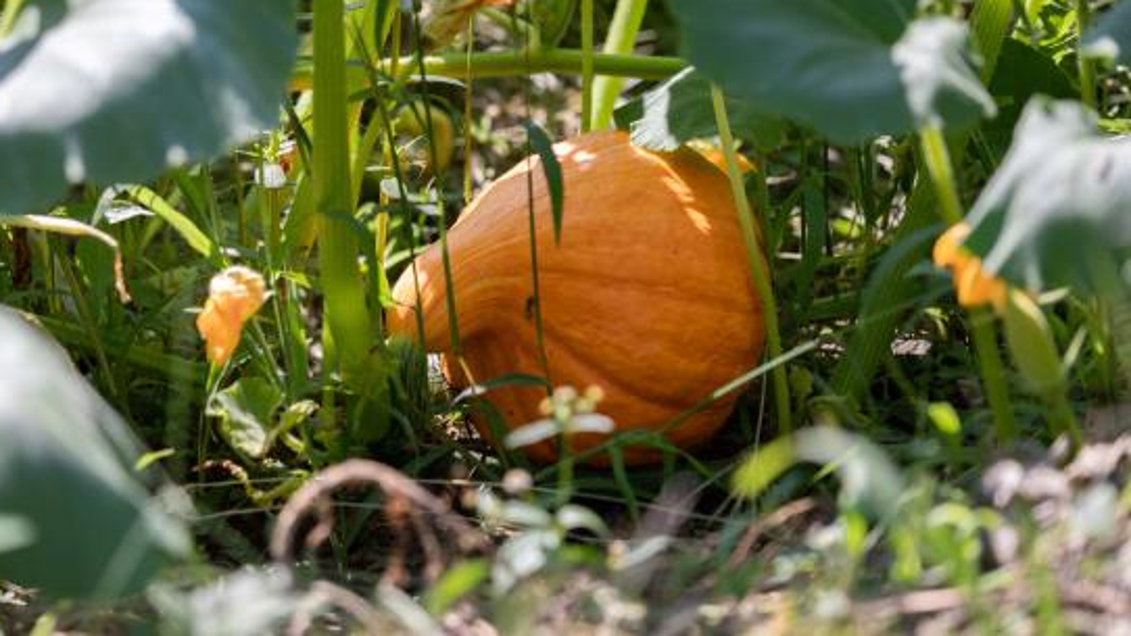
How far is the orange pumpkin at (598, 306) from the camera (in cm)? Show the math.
Edge pixels: (387, 309), (761, 309)
True size ≈ 21.8 cm
Size in the image = 761 - 387 = 374 px
Focal length ≈ 5660 px
Depth = focal length · true size / size in the image = 5660 · 21.8 / 374 = 329.9 cm
